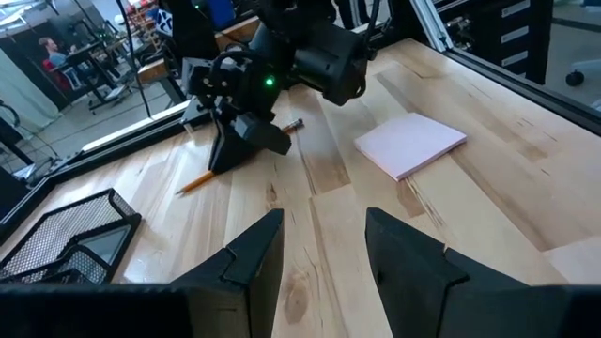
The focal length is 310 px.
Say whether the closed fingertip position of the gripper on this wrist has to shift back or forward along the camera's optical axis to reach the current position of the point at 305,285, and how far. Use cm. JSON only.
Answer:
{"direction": "forward", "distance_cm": 11.7}

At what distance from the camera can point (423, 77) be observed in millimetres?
401

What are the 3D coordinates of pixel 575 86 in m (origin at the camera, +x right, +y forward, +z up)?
(1.385, 1.530, 0.430)

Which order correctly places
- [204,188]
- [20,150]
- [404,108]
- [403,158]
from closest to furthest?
[403,158] → [404,108] → [204,188] → [20,150]

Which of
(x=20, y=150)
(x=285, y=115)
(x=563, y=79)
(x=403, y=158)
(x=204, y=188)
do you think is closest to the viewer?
(x=403, y=158)

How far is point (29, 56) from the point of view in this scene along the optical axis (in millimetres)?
4282

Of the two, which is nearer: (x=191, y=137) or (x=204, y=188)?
(x=204, y=188)

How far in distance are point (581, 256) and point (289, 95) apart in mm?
434

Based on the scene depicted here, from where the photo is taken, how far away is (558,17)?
2.175 m

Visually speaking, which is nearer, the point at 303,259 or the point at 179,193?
the point at 303,259

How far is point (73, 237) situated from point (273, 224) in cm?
42.9

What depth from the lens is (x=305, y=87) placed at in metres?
0.524

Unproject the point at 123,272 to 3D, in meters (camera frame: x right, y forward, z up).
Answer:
(-0.189, 0.318, -0.107)

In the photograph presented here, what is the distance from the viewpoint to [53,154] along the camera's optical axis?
12.136ft

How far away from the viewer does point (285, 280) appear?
0.779ft

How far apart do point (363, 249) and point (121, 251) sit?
0.276 m

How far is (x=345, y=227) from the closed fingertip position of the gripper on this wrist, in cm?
15.0

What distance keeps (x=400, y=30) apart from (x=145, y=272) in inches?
20.45

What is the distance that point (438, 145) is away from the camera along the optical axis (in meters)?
0.281

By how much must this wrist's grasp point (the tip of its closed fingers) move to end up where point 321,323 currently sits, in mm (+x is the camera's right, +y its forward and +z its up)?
(2, 91, -81)

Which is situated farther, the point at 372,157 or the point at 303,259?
the point at 372,157

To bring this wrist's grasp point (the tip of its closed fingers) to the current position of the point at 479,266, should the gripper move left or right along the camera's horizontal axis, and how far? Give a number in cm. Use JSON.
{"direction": "right", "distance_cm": 2.9}

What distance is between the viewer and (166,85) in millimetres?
1599

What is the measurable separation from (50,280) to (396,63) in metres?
0.500

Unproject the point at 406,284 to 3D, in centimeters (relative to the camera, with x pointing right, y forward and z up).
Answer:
(2.6, 7.6, -2.8)

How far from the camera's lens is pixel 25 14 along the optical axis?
13.643ft

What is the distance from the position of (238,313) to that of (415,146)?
10.72 inches
